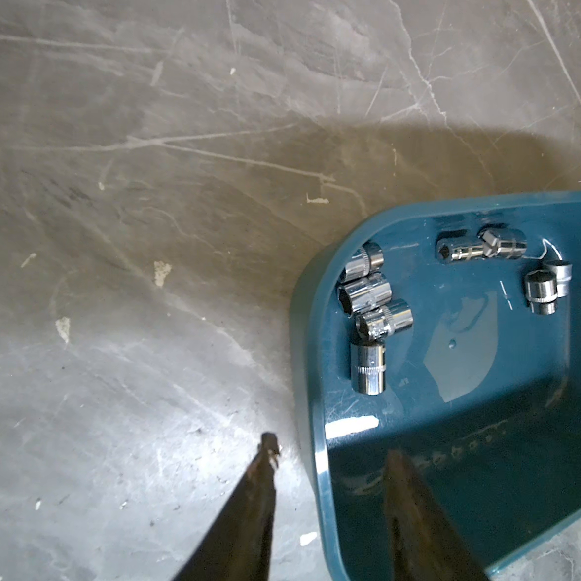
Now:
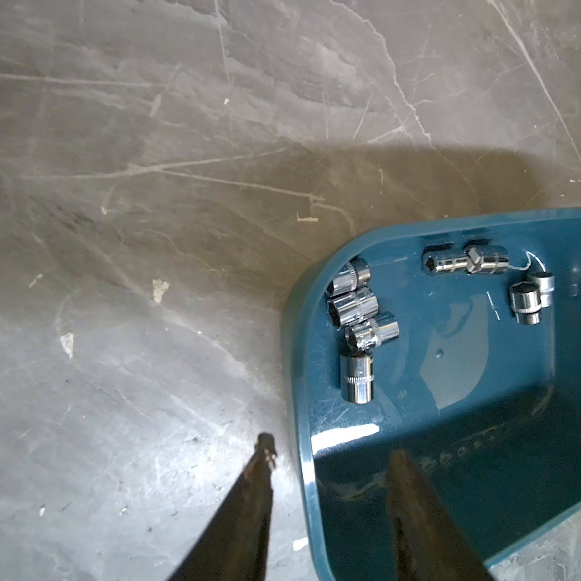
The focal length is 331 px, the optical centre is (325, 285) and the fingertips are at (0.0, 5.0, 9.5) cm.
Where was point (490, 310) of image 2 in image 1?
[502, 300]
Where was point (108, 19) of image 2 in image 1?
out of view
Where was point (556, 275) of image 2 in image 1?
[573, 264]
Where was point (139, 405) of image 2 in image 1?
[140, 394]
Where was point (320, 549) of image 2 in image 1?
[333, 544]
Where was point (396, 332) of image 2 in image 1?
[409, 320]
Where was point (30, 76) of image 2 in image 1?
[20, 37]
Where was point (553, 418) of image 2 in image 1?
[567, 411]
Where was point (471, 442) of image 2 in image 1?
[483, 435]
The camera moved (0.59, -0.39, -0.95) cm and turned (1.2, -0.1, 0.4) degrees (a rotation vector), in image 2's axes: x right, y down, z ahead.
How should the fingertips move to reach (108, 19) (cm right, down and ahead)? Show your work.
Same point in image 1: out of view, so can't triangulate
Estimated depth ≈ 14.8 cm
Right of the camera ≈ -9.7 cm
Down from the camera ≈ -11.1 cm
From the fingertips = (right, down, depth) − fingertips = (-9.7, -11.1, 14.8) − (0.0, 5.0, 9.5) = (-9.7, -16.1, 5.3) cm
Between the fingers? no
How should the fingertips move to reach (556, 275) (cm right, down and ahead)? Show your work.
Same point in image 1: (573, 264)
Lens distortion: small
Without the rotation = (573, 264) rotated by (-1.2, 0.1, -0.4) degrees = (573, 269)
Disparity in x = 573 − 556 = 17 px
Pixels from centre = 573 − 325 = 248 px
Depth = (focal length × move right − pixels from centre × move ahead) ÷ disparity = (331 × 0.59 − 248 × (-0.95)) ÷ 17 = (195.29 − (-235.6)) ÷ 17 = 430.89 ÷ 17 = 25.3 cm
Right of the camera = (x − centre x) × depth ÷ focal length = (556 − 325) × 25.3 ÷ 331 = 17.7 cm
Down from the camera = (y − centre y) × depth ÷ focal length = (275 − 285) × 25.3 ÷ 331 = -0.8 cm
From the fingertips = (right, down, depth) − fingertips = (17.7, -0.8, 25.3) − (0.0, 5.0, 9.5) = (17.7, -5.8, 15.8) cm
Between the fingers? no
